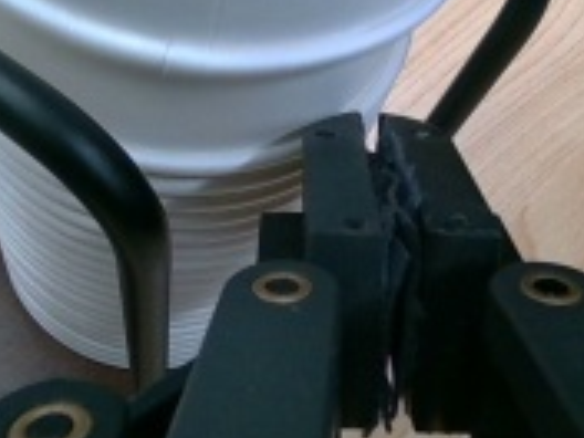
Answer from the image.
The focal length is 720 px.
Input: Is the point at (223,194) at less than 5.6 cm from the camera?
Output: No
Input: What's the range from the camera to the point at (449,280) in cm?
Output: 7.7 cm
Input: Depth to the point at (237,41), please. (in cm)
Output: 7.2 cm
